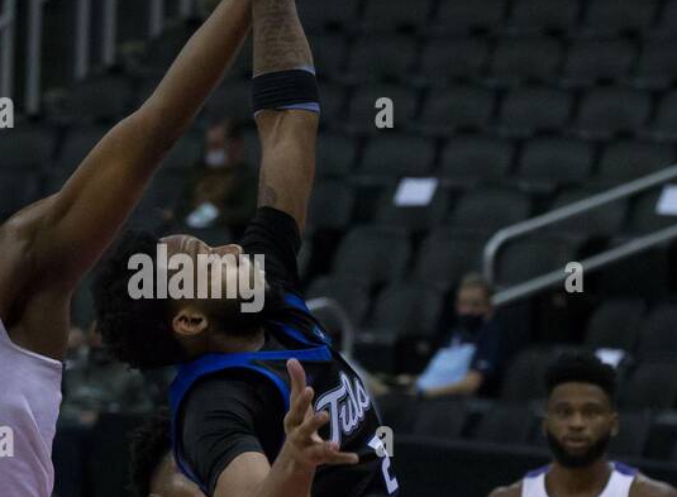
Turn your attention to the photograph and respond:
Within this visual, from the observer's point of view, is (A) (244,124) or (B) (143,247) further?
(A) (244,124)

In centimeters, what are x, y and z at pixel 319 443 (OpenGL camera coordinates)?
(-3, -28, -361)

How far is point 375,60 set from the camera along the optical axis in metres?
13.7

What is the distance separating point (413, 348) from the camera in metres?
11.5

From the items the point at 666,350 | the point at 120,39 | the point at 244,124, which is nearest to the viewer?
the point at 666,350

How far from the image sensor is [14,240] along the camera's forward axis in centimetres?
401

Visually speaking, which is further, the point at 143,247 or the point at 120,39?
the point at 120,39

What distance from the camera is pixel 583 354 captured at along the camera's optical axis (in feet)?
22.1

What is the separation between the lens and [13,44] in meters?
15.5

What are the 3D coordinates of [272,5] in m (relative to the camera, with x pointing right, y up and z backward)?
(-0.11, 0.40, -4.20)

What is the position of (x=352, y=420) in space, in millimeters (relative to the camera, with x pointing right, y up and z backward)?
(23, -284, -4184)

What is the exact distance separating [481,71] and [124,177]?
9.62 meters

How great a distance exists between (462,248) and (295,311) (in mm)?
7664

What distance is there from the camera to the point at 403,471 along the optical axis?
31.6 ft

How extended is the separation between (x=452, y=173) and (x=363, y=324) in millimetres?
1377

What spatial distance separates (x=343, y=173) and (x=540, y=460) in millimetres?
3770

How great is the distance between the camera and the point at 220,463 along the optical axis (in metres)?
3.94

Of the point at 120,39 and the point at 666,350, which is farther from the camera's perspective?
the point at 120,39

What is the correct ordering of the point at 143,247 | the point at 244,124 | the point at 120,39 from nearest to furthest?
the point at 143,247 < the point at 244,124 < the point at 120,39

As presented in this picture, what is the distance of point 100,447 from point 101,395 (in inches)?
22.1

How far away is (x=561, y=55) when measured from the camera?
43.8ft

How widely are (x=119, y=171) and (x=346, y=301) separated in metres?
7.83

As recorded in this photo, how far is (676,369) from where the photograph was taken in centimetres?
1051
